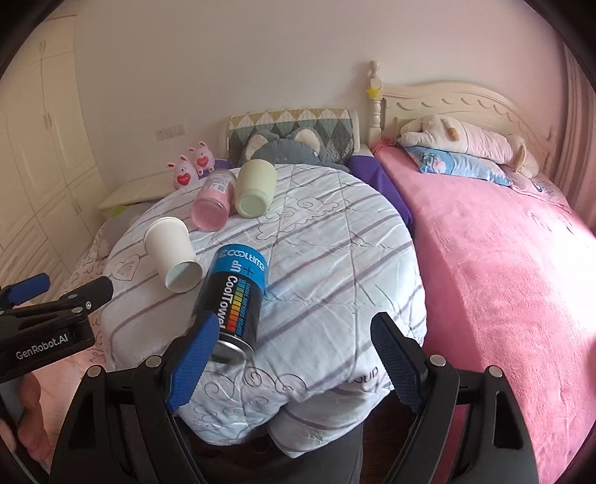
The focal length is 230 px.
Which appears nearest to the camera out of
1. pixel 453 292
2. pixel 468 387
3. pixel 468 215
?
pixel 468 387

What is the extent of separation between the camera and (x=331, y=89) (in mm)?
1038

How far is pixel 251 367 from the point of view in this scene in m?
0.199

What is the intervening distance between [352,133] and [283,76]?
0.522 meters

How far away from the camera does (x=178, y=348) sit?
8.0cm

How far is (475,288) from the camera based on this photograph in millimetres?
410

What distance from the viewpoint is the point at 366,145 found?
117.2cm

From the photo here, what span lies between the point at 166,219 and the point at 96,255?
134.1 cm

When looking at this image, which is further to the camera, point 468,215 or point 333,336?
point 468,215

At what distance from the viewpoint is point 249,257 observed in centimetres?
23.5

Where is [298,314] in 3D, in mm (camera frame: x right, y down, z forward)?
(6, 63, 237)

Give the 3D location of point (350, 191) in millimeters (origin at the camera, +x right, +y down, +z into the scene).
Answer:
(114, -128, 440)

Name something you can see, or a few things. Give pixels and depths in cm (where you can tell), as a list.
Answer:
- pink bed (503, 242)
- long plush dog (469, 142): 85.4 cm
- blue-and-black can (235, 294): 19.6 cm

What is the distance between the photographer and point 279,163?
99.2 centimetres

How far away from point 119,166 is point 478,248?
2343mm

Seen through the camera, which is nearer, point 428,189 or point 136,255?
point 136,255

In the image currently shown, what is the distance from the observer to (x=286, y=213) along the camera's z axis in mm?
396

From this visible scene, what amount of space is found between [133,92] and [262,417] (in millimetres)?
1929
